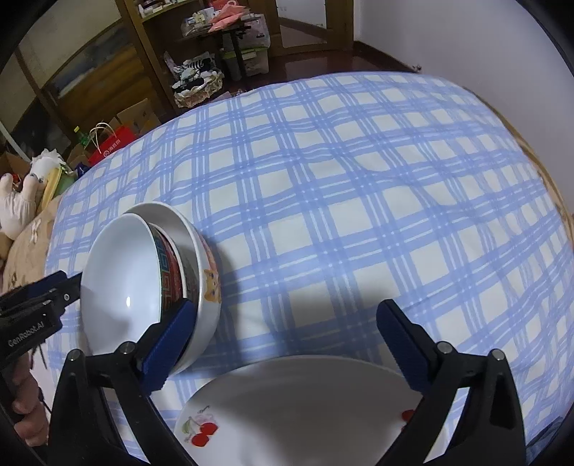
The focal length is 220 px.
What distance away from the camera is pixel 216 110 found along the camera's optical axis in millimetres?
276

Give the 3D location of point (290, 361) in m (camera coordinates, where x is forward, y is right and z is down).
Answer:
(0.113, 0.002, 0.071)

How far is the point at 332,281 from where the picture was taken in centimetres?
15.7

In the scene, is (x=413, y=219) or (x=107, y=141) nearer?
(x=413, y=219)

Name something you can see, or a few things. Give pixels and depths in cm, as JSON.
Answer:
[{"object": "red-patterned bowl", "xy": [172, 272], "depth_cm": 11.2}, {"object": "cat-printed bowl", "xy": [206, 287], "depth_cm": 11.6}, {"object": "cherry-printed plate", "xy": [287, 402], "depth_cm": 11.9}]

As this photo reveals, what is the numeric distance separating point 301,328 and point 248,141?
0.205 metres

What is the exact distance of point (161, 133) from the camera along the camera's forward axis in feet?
0.898

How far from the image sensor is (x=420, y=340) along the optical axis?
0.068 m

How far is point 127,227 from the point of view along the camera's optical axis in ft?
0.442

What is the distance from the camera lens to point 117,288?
0.148 m

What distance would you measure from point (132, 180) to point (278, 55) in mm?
1798

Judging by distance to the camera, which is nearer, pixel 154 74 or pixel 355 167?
pixel 355 167

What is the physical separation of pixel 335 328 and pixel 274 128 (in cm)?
22.5

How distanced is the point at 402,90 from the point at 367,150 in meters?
0.166

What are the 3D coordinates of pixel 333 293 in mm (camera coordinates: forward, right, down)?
(153, 34, 40)

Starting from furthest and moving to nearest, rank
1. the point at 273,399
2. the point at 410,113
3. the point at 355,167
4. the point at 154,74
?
the point at 154,74, the point at 410,113, the point at 355,167, the point at 273,399

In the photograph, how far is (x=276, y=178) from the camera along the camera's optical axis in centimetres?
20.5

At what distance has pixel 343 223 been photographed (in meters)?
0.174
